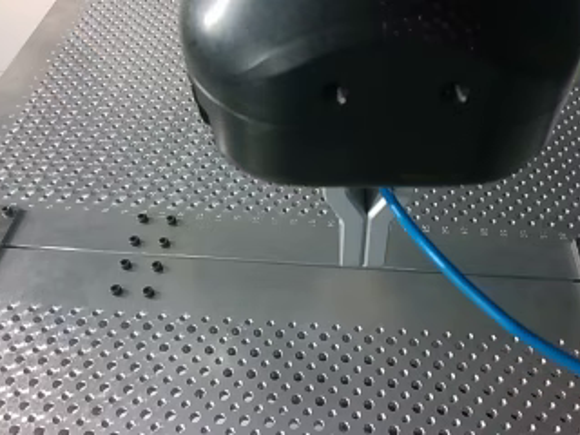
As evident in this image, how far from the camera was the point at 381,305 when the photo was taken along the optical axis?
50.8 centimetres

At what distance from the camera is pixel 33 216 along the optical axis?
1.945 feet

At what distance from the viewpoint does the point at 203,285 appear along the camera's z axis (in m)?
0.529

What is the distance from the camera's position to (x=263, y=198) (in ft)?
1.978

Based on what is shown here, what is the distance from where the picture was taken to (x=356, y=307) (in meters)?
0.507

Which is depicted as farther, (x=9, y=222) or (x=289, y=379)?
(x=9, y=222)

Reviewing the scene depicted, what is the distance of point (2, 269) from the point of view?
54.9 centimetres

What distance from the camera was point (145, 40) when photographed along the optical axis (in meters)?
0.814

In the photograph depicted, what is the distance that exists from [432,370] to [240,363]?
0.166 metres

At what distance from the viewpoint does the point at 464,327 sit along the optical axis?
490mm

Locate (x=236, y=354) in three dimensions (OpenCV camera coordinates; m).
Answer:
(-0.046, 0.119, 0.479)

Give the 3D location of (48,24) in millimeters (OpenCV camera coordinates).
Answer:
(-356, -284, 845)

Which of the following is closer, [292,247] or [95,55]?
[292,247]

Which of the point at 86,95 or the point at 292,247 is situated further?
the point at 86,95

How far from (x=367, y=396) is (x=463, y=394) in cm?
8.0

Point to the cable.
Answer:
[472, 299]

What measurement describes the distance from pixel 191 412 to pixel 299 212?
0.765 ft

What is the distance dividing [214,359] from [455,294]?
0.756 feet
